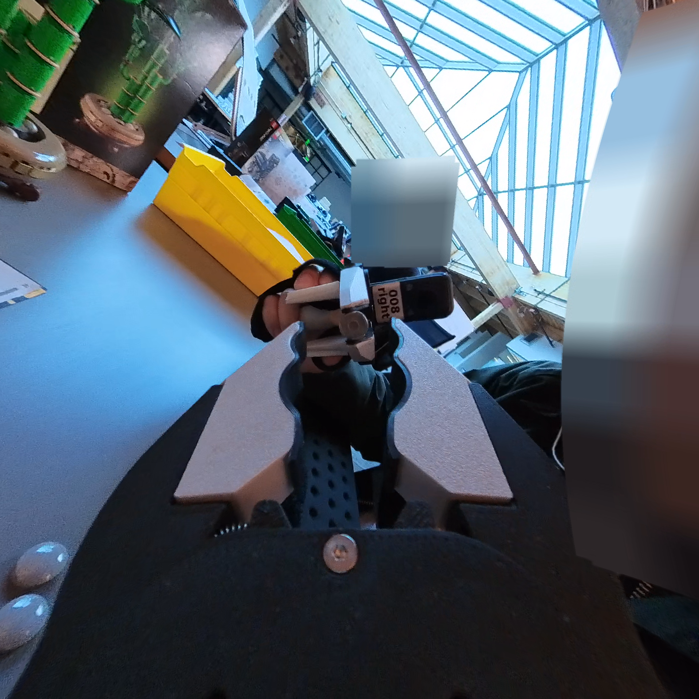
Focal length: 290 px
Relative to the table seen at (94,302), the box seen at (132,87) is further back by 0.087 m.
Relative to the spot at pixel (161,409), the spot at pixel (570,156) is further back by 4.617 m.
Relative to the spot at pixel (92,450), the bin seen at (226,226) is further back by 0.307 m.
